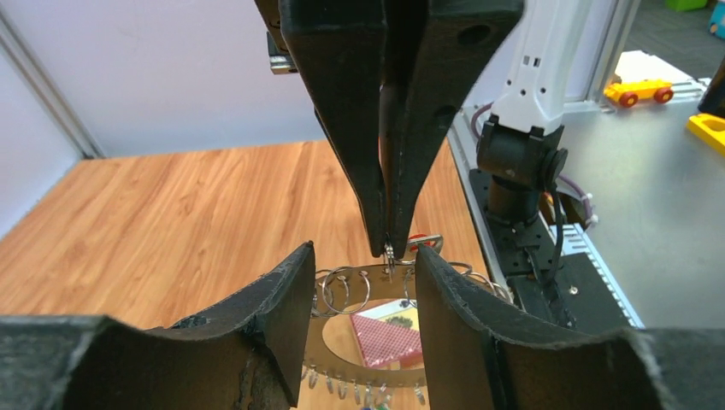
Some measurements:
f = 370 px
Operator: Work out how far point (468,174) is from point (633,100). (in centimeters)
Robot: About 38 centimeters
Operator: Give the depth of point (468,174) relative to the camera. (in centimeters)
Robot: About 57 centimeters
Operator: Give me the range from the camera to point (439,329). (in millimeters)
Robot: About 100 millimeters
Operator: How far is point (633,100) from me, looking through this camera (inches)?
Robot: About 26 inches
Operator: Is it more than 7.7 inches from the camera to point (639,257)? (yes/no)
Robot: Yes
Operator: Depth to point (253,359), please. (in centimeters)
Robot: About 7 centimeters
